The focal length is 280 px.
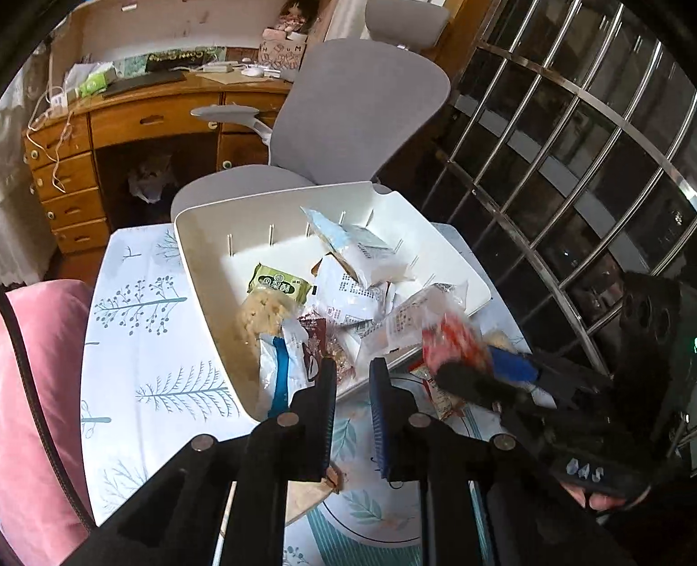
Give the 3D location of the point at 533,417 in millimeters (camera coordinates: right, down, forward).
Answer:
(84, 60, 95)

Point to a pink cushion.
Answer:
[57,359]

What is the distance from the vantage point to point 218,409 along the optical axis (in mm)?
232

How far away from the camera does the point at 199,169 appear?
123.2 cm

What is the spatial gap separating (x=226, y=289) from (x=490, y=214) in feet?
2.06

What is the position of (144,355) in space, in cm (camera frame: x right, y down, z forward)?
(-22.0, 7.5, 23.5)

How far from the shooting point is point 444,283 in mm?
384

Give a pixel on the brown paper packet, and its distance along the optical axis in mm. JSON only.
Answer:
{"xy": [311, 492], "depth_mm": 193}

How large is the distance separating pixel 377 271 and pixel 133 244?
34.7 centimetres

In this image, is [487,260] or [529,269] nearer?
[529,269]

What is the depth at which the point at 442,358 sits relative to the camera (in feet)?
0.44

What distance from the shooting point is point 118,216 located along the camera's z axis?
904 mm

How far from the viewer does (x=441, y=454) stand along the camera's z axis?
0.06 meters

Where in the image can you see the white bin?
[200,271]

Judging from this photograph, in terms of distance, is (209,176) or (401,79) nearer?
(401,79)

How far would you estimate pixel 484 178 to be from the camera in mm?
640

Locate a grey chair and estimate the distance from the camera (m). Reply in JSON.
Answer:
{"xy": [363, 107], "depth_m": 0.624}

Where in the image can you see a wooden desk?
(123, 126)

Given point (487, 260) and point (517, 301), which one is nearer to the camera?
point (517, 301)

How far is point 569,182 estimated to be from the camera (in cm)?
43.6

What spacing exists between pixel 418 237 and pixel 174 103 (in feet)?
2.84

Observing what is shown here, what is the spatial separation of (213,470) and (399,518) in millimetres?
254
